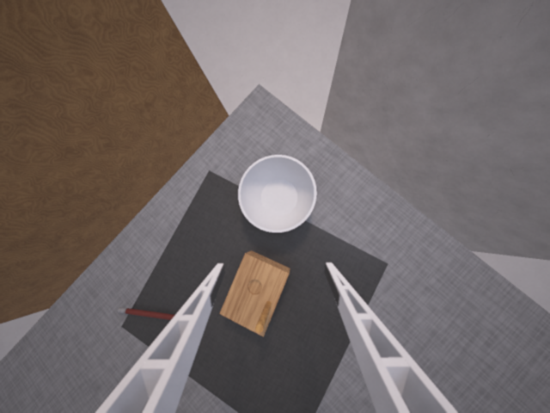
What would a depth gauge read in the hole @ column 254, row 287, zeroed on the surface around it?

0.4cm

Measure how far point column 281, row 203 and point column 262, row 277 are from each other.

11.1cm

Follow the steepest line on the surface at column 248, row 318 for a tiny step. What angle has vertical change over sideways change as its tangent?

0 deg

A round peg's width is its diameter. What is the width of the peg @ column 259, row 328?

0.8cm

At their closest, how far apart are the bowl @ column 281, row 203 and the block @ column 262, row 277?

4.0cm

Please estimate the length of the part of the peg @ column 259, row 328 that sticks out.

6.4cm

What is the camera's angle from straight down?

10 deg

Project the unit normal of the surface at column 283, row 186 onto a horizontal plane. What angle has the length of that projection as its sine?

2 deg

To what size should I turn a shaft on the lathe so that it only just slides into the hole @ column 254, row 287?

2.0cm

